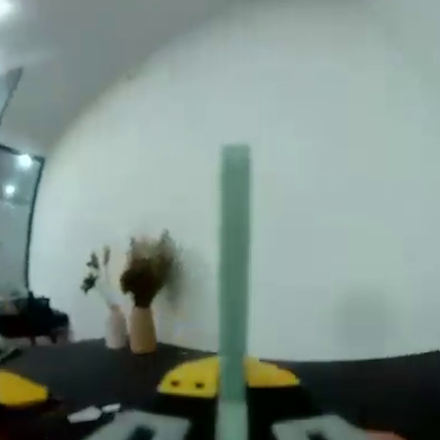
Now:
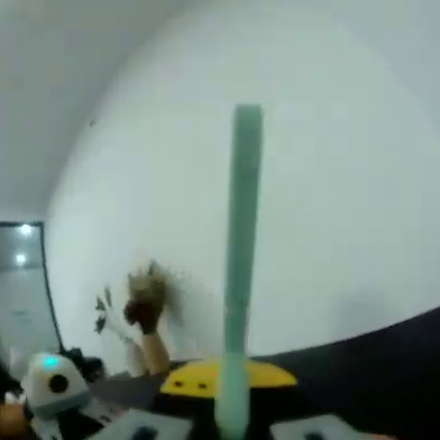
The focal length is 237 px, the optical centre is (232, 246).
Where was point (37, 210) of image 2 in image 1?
[44, 145]
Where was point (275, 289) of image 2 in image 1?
[292, 296]
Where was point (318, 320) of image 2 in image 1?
[325, 336]
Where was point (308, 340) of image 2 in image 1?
[309, 353]
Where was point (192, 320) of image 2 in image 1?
[189, 304]
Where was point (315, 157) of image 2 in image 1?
[366, 185]
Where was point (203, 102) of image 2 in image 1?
[266, 93]
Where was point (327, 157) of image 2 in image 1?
[377, 189]
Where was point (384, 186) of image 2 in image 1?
[418, 232]
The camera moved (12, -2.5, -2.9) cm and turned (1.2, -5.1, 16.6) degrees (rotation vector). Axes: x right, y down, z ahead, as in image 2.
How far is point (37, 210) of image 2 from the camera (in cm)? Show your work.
In image 1: (44, 145)
Lens distortion: too large to triangulate
Estimated depth ≈ 196.9 cm
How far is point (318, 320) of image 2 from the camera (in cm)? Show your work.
In image 1: (325, 336)
Lens distortion: too large to triangulate
Estimated depth ≈ 51.2 cm
